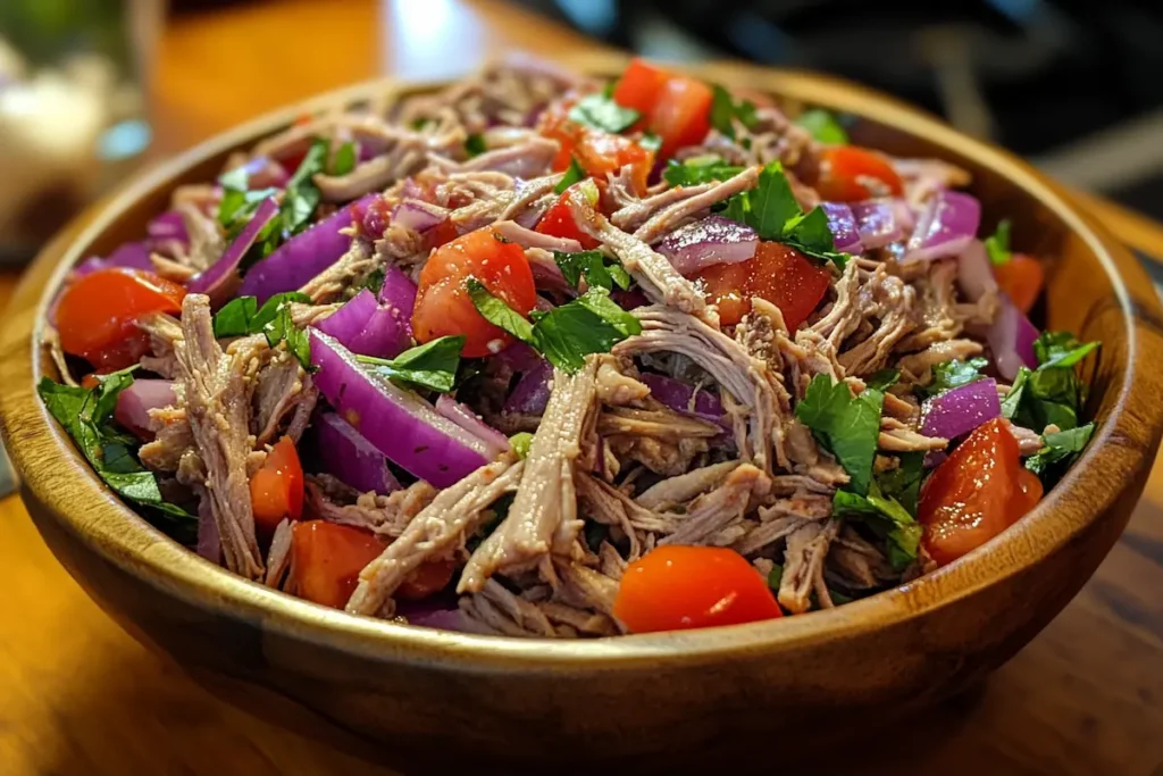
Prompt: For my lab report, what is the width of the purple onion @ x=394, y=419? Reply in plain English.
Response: It's about 0.5 inches across.

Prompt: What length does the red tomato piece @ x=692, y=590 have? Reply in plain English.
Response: Estimated 1.2 inches.

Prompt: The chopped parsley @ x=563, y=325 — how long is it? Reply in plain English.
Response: 1.4 inches or so.

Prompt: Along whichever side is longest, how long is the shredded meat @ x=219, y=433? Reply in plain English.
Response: About 2.5 inches.

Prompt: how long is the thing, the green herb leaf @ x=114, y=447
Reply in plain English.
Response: 1.9 inches or so.

